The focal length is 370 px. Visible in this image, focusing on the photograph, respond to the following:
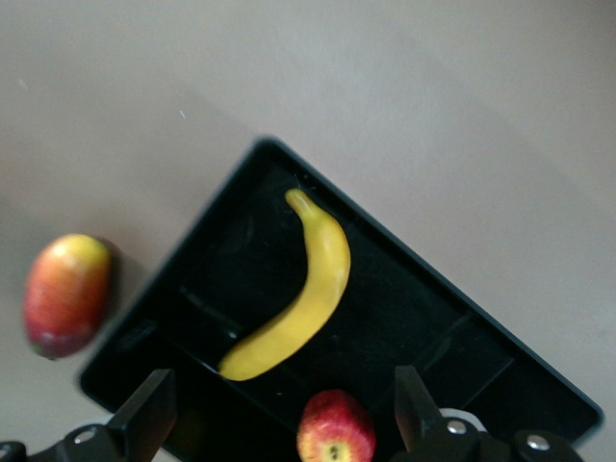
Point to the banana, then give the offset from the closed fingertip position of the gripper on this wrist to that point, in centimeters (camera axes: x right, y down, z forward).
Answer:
(323, 279), offset (2.1, -2.5, 15.3)

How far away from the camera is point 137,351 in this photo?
34.1 cm

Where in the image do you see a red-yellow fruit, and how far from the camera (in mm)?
(65, 294), 318 mm

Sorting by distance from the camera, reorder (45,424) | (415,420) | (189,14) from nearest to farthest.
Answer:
(415,420), (189,14), (45,424)

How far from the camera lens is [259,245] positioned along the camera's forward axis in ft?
1.16

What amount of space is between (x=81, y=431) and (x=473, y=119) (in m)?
0.34

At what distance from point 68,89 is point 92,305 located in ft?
0.64

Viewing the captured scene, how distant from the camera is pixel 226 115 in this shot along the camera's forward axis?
0.33 meters

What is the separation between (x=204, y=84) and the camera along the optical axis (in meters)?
0.33

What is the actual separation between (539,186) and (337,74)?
205 mm

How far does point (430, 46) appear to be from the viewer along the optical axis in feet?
1.02

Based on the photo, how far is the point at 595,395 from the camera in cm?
37.1

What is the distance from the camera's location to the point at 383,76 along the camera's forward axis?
12.51 inches

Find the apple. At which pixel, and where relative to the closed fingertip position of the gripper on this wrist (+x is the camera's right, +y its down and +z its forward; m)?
[333, 430], offset (0.030, 0.106, 0.155)

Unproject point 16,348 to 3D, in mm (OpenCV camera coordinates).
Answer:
(-311, 120, 391)

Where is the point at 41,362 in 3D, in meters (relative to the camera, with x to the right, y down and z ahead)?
(-0.286, 0.135, 0.392)

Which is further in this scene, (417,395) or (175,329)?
(175,329)

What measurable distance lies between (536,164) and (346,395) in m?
0.27

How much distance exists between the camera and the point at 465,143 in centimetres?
32.6

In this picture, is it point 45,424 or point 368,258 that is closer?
point 368,258

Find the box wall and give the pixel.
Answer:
(538, 372)
